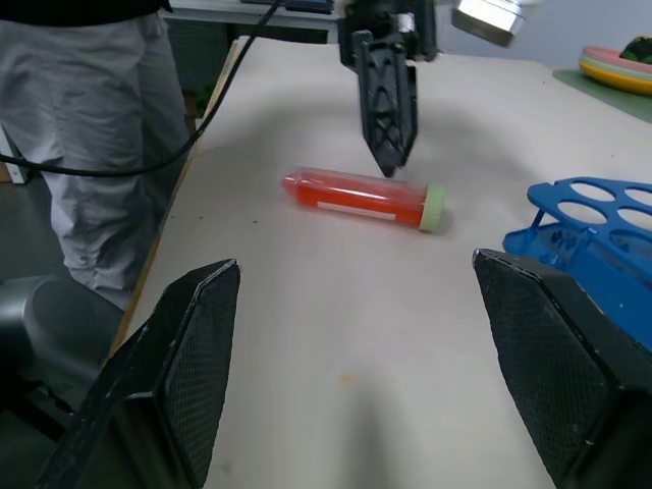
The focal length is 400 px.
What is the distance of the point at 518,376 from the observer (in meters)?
0.08

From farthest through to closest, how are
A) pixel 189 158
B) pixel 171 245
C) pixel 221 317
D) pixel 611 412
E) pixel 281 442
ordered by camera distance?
pixel 189 158, pixel 171 245, pixel 281 442, pixel 221 317, pixel 611 412

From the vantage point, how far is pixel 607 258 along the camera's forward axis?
212 millimetres

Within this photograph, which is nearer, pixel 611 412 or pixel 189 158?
pixel 611 412

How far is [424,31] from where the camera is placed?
22.9 centimetres

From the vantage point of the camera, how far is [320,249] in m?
0.25

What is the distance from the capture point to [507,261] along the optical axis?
86 mm

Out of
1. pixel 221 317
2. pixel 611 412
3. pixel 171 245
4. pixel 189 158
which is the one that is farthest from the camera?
pixel 189 158

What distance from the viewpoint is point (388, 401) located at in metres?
0.17

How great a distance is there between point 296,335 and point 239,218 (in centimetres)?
10.3

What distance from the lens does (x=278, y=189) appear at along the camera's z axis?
29.7cm

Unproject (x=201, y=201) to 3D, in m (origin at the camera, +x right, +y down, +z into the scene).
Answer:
(-0.084, -0.030, 0.282)

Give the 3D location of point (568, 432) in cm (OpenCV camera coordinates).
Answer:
(4.0, 3.0, 6.4)

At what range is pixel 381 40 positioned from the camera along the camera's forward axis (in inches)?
9.18

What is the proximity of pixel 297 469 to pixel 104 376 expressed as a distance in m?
0.11

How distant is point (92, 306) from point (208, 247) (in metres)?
0.23

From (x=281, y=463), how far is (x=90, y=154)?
31.97 inches

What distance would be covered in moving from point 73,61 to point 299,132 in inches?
20.97

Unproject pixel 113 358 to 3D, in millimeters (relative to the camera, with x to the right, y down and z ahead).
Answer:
(-32, 18, 62)

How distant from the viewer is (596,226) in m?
0.22

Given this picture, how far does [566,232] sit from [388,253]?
104mm

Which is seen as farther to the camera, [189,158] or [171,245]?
[189,158]

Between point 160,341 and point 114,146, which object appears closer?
point 160,341
